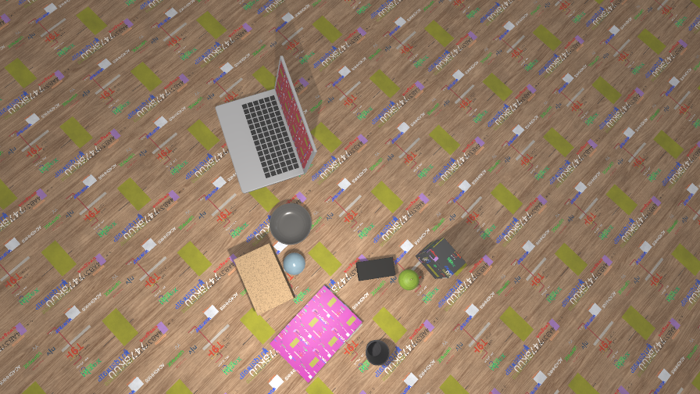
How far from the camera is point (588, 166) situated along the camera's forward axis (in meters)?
1.438

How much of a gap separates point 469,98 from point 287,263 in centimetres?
83.4

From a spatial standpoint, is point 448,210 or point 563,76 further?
point 563,76

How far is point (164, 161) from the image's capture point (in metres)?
1.346

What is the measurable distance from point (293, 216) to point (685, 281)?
4.242 feet

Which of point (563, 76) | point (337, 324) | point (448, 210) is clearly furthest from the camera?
point (563, 76)

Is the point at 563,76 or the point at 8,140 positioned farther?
the point at 563,76

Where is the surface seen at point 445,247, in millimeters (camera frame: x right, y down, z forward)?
(271, 142, 1192)

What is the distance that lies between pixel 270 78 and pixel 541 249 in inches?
41.63

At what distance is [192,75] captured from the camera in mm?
1412

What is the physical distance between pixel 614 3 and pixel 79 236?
2.021 metres

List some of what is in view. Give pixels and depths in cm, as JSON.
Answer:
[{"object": "cup", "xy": [377, 352], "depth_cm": 126.6}, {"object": "box", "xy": [264, 278], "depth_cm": 120.0}, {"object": "ball", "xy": [294, 263], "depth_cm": 124.1}, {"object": "bowl", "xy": [290, 223], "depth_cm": 132.7}]

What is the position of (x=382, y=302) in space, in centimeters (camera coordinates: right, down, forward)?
(10.0, 32.6, 130.0)

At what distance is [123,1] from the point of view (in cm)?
145.0

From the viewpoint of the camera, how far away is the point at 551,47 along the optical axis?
1.524m

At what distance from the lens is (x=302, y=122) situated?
120.6cm

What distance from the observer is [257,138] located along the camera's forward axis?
1368 mm

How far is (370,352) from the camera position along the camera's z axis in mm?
1265
